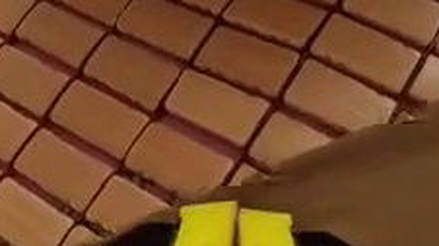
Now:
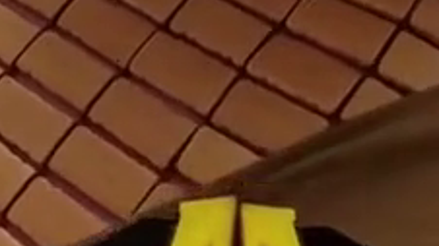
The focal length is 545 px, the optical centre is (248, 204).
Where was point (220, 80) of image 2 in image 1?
[199, 30]
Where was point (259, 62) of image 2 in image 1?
[234, 11]
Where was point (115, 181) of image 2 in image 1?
[110, 125]
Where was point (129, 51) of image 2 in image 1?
[115, 11]
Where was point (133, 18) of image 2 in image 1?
out of view
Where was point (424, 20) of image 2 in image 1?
out of view
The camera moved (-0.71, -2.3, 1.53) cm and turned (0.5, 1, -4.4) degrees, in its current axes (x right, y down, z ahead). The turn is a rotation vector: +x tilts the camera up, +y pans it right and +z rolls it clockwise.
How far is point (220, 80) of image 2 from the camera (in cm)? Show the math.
In image 1: (199, 30)
Lens distortion: too large to triangulate
Depth ≈ 18.6 cm
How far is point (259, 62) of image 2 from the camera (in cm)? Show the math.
In image 1: (234, 11)
Lens distortion: too large to triangulate
Depth ≈ 18.7 cm
